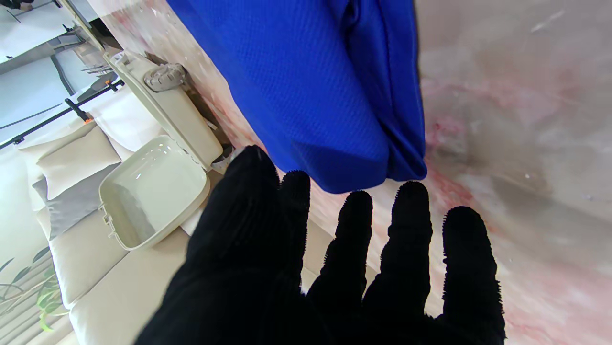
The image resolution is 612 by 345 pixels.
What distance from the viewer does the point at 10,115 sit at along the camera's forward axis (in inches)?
65.22

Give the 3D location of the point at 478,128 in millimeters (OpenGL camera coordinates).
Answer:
(75, 22, -116)

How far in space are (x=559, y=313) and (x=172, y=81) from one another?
0.487m

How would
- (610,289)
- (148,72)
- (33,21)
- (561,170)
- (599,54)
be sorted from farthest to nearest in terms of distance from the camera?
(33,21), (148,72), (610,289), (561,170), (599,54)

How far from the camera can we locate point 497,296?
0.316ft

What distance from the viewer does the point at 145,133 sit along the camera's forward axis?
720 mm

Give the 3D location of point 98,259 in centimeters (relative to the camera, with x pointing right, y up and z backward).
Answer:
(-40.7, -16.0, -49.9)

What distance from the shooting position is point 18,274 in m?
0.522

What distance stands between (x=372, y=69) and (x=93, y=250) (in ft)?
2.089

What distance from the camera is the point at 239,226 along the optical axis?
0.066 m

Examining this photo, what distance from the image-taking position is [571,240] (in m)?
0.121

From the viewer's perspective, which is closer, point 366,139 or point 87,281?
point 366,139

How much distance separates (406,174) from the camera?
0.155 metres

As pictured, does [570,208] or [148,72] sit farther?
[148,72]

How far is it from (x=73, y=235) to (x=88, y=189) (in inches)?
5.64

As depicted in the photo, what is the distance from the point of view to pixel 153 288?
441 mm

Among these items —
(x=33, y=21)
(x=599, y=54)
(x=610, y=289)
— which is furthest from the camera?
(x=33, y=21)

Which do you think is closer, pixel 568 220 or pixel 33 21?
pixel 568 220

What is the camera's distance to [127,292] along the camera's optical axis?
0.443 m

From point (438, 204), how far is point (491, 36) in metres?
0.109

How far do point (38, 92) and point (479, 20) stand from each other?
263.9 cm

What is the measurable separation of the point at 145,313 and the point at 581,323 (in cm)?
51.6

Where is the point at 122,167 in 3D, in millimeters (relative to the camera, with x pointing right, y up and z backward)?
(-452, 21, -627)
